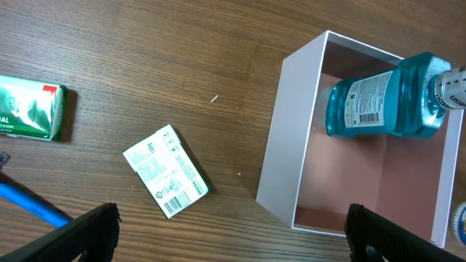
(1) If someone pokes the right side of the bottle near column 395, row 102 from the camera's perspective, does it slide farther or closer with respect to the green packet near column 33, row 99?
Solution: closer
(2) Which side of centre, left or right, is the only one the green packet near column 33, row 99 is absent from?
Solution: right
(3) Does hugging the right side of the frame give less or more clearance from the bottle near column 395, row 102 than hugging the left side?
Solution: less
